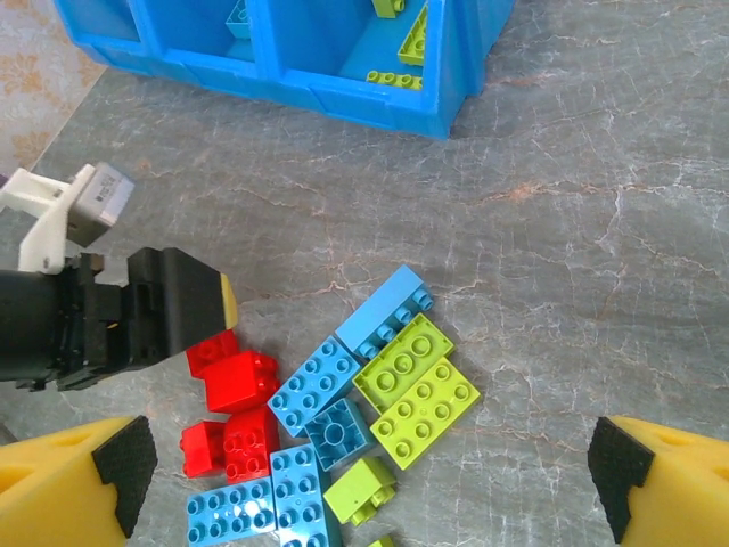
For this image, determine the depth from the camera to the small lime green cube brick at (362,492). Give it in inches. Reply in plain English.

The depth of the small lime green cube brick at (362,492) is 9.8in.

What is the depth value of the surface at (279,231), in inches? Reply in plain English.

The surface at (279,231) appears at a camera distance of 14.7in.

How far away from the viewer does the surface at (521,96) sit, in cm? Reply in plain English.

The surface at (521,96) sits 34.5cm from the camera.

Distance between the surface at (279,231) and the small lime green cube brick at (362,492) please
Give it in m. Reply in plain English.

The 3D distance between the surface at (279,231) and the small lime green cube brick at (362,492) comes to 0.213m.

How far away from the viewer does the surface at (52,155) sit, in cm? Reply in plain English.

The depth of the surface at (52,155) is 52.7cm.

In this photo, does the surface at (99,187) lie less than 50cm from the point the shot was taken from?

yes

